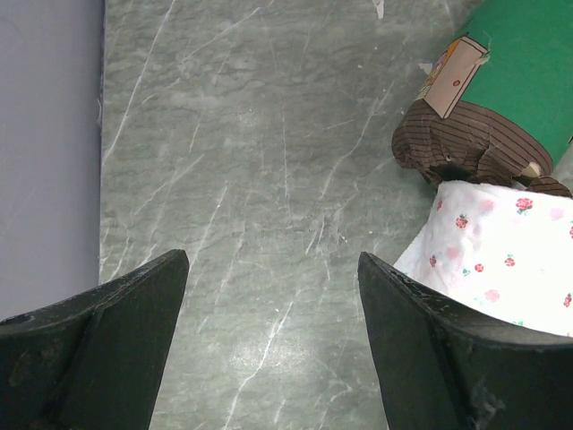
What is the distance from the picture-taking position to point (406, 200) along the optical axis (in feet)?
1.10

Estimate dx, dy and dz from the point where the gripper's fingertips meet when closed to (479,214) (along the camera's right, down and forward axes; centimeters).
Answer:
(13.5, -2.1, 9.6)

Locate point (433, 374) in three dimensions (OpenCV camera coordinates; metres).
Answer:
(0.030, 0.032, 0.072)

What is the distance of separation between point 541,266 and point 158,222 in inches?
12.72

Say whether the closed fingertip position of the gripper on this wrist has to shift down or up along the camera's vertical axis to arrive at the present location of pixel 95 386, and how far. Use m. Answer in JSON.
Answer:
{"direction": "down", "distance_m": 0.020}

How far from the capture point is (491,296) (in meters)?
0.23

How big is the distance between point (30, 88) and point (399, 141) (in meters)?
0.32

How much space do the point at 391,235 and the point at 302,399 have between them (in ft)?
0.61

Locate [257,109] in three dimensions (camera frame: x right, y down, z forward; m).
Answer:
(-0.028, -0.106, 0.346)

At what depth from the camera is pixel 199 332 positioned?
0.35 meters

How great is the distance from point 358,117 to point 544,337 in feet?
0.98

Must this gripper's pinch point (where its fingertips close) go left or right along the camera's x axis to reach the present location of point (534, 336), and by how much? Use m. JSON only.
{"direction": "right", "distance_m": 0.045}

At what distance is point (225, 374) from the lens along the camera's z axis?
35.2 cm

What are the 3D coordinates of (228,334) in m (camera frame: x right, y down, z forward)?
(-0.057, 0.117, 0.351)

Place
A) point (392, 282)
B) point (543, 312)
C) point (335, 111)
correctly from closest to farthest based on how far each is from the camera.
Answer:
point (392, 282)
point (543, 312)
point (335, 111)

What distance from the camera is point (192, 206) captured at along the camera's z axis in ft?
1.15

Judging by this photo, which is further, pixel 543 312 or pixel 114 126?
pixel 114 126

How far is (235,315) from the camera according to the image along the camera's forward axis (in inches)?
13.78

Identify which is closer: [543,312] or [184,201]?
[543,312]

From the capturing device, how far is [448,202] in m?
0.27

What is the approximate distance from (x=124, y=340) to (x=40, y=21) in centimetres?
33.6

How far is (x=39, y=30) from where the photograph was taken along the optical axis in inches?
11.83

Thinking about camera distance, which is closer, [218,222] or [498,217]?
[498,217]

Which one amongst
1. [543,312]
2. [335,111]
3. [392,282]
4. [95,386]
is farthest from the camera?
[335,111]

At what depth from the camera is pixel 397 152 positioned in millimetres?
305

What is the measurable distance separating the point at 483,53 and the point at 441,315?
239 millimetres

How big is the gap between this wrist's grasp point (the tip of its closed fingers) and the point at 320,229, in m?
0.20
